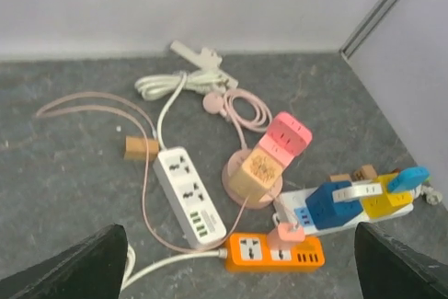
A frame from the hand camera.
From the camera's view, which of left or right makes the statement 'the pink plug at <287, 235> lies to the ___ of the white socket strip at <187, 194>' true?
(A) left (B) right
B
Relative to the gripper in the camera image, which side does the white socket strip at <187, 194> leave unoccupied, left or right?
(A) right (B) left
A
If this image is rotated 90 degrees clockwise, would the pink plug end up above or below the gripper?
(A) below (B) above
A
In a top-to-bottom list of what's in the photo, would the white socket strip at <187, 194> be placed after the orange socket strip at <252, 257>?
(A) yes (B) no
B
